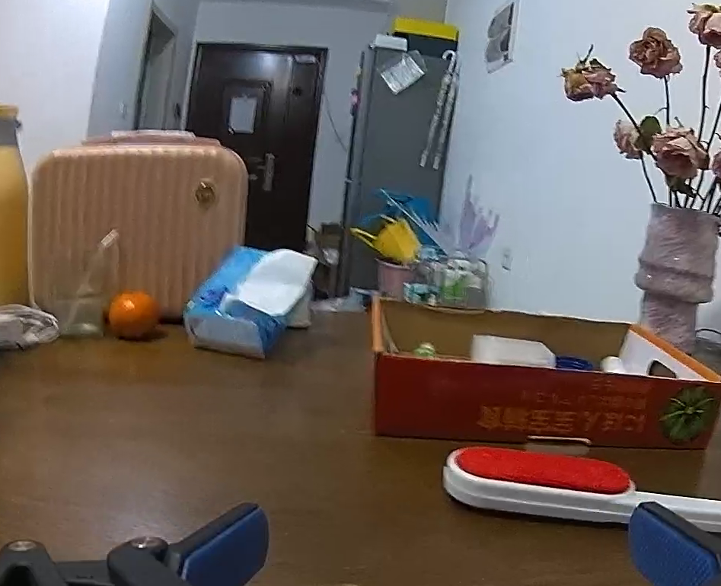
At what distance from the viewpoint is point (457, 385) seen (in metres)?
0.443

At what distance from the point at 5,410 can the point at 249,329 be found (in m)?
0.277

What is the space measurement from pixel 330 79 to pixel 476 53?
2.182 metres

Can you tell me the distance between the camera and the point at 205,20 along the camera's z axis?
4.551 metres

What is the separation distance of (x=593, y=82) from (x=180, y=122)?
4580mm

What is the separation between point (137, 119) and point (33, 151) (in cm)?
123.0

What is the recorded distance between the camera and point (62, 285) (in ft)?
2.164

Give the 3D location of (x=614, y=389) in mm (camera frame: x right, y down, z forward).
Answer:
(213, 79, 441)

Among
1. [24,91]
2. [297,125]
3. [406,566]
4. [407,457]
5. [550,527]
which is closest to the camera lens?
[406,566]

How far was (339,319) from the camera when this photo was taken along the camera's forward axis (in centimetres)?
84.0

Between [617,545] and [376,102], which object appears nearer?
[617,545]

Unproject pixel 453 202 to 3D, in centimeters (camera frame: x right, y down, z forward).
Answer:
(49.5, -50.2, 305.9)

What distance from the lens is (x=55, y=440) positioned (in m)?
0.397

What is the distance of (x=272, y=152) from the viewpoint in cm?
487.6

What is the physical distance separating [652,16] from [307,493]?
1.466 metres

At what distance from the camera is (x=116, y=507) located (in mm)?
320

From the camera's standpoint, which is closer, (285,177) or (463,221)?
(463,221)

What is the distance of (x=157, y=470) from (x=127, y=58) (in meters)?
3.353

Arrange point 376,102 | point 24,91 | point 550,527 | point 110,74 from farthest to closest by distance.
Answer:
point 376,102 → point 110,74 → point 24,91 → point 550,527

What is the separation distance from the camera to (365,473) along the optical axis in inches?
15.47

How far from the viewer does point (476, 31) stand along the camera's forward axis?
286.7 cm

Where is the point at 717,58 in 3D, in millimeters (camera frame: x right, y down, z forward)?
(468, -343, 623)

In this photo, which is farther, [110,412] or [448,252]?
[448,252]
